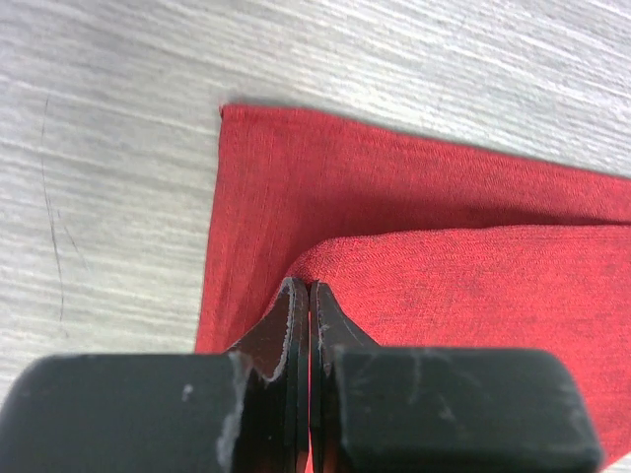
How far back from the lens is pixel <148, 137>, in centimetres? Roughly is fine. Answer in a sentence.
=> The camera sees pixel <148, 137> at a depth of 16 centimetres.
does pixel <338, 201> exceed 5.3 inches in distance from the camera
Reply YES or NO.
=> YES
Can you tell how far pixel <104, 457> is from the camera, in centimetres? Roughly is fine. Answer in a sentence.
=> Relative to the camera, pixel <104, 457> sits at a depth of 3 centimetres.
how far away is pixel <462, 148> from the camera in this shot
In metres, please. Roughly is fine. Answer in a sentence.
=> Along the camera's viewing axis, pixel <462, 148> is 0.19 metres out.
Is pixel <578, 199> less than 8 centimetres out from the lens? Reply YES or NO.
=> NO
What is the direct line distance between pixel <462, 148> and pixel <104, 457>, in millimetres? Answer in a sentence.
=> Pixel <462, 148> and pixel <104, 457> sit about 189 millimetres from each other.
